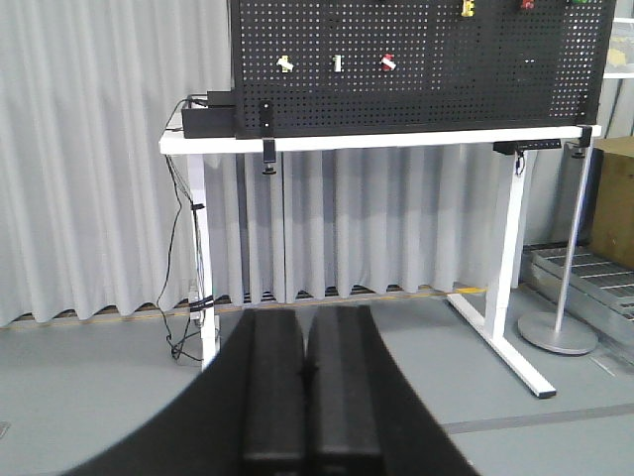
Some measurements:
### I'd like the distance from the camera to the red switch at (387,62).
1.19 metres

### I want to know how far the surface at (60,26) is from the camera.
1.68 metres

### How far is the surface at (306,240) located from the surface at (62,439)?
1.10 metres

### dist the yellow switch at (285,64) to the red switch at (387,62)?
0.25 metres

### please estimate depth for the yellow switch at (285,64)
1.15 metres

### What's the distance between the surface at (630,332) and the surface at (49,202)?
2.18 metres

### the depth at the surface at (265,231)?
2.01 metres

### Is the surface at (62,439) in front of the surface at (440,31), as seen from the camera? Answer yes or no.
no

